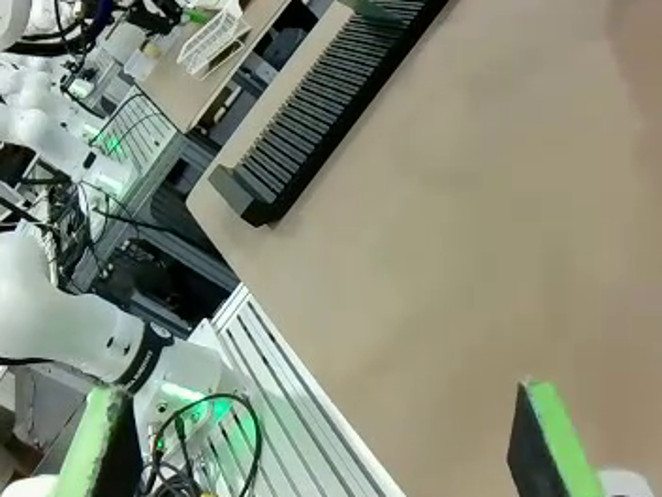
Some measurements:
Using depth, how far is the point at <301, 384> from the point at <533, 304> (mm)?
Answer: Around 467 mm.
is the point at <580, 349> behind the point at <119, 362> depth-wise
Answer: Nope.
Could you estimate how far the point at <472, 144> is from the camera (mm)?
Answer: Around 653 mm.
camera to the point at <533, 304> distance pls
Use mm.
Answer: Around 500 mm.
Report the point-to-point distance between the point at <472, 144> and the point at <119, 362>. Use mm.
Answer: Around 599 mm.
distance from the point at <580, 349> to the point at <471, 177> (mm)?
Answer: Around 232 mm.
